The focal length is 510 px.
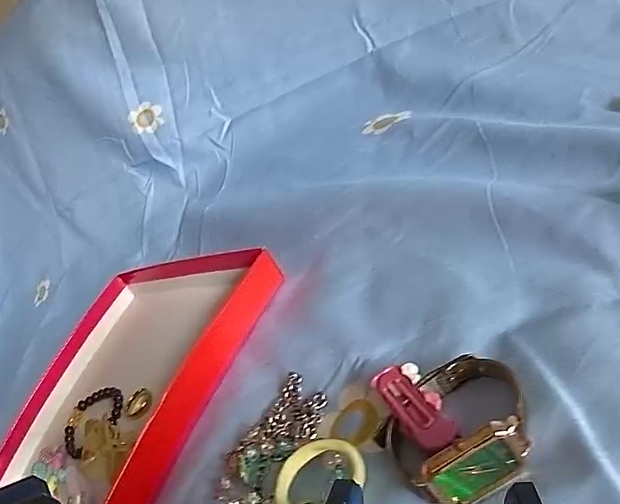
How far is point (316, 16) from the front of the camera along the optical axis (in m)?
0.539

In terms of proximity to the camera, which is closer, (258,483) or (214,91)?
(258,483)

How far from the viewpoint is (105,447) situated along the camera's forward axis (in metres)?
0.277

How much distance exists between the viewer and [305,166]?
0.464 metres

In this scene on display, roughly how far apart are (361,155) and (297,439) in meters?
0.260

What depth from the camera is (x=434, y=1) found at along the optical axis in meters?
0.471

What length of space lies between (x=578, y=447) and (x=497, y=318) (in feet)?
0.261

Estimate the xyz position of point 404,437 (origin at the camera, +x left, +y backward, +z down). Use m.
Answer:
(-0.036, -0.186, 0.072)

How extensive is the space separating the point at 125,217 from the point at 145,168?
0.069 meters

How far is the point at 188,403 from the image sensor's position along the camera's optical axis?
27.5 cm

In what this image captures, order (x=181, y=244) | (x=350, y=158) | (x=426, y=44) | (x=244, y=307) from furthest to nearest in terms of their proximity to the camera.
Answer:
(x=181, y=244) > (x=426, y=44) > (x=350, y=158) > (x=244, y=307)

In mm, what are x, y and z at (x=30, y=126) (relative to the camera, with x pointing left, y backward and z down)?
(442, -694, -215)

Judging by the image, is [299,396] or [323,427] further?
[299,396]

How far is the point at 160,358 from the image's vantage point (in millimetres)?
359

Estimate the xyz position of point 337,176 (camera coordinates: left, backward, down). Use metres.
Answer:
(-0.020, -0.407, -0.061)

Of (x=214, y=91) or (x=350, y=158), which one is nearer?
(x=350, y=158)

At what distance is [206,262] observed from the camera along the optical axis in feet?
1.261

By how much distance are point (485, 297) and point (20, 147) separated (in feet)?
2.524

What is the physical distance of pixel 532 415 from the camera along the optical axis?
6.37 inches

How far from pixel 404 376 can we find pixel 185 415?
0.136 m

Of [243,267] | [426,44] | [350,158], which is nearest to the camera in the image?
[243,267]

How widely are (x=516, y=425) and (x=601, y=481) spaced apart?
3.4 centimetres

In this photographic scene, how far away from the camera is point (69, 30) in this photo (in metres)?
0.627
